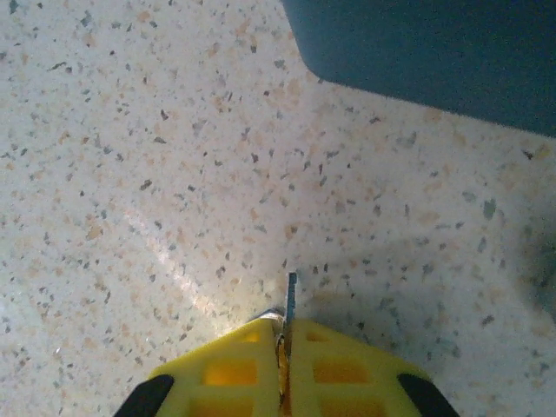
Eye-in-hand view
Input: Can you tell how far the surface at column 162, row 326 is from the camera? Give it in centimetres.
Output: 10.8
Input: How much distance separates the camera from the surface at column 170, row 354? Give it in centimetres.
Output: 10.8
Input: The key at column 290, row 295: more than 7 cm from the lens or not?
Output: yes
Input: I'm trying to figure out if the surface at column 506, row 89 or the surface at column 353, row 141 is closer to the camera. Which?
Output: surface at column 506, row 89
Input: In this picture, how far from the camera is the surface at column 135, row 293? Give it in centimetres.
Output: 10.9
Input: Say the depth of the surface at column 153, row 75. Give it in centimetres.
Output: 10.2
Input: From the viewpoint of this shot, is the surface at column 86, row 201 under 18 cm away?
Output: yes
